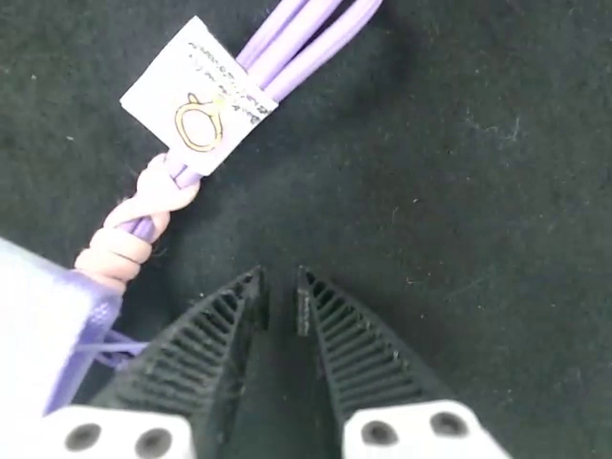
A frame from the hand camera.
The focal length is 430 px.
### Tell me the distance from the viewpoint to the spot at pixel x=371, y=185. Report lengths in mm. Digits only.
145

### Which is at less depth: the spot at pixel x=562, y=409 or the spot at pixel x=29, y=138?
spot at pixel x=29, y=138

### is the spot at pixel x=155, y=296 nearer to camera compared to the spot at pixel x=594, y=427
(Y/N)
Y

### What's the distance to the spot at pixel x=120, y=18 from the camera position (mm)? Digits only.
131

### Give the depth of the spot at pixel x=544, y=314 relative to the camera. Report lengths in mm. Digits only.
156

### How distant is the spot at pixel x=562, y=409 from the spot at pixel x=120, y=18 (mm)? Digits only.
199

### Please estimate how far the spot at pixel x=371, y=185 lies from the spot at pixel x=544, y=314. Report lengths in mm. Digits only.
78

